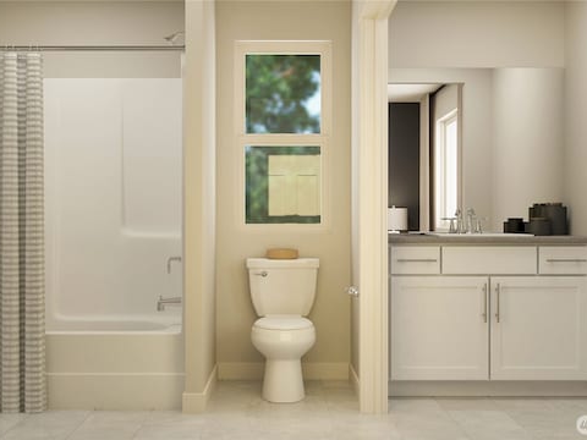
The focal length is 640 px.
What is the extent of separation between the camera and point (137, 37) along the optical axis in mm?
4113

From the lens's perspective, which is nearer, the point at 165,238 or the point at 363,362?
the point at 363,362

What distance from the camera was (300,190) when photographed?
13.6 feet

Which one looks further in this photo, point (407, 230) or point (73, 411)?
point (407, 230)

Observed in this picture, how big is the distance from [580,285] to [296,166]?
1.80 m

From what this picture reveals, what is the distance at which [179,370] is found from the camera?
335 cm

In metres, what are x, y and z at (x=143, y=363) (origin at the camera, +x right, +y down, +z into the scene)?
(-0.78, 0.75, 3.34)

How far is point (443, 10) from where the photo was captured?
13.3 feet

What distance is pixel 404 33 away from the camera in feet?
13.3

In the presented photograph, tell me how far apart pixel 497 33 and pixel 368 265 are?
1.82 m

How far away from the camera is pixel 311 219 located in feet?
13.6

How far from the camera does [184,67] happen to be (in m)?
3.34

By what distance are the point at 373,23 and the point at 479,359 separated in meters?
1.89

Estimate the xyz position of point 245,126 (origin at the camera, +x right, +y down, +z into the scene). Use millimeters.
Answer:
(-311, -601, 4119)

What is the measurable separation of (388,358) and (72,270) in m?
2.01

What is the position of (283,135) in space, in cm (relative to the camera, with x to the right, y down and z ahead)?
(-7, -54, 411)

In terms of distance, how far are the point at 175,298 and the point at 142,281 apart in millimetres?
277

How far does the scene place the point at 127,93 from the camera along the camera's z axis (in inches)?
159

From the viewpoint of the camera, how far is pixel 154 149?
4053 mm

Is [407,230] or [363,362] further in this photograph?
[407,230]

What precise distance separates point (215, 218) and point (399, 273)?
1237 millimetres
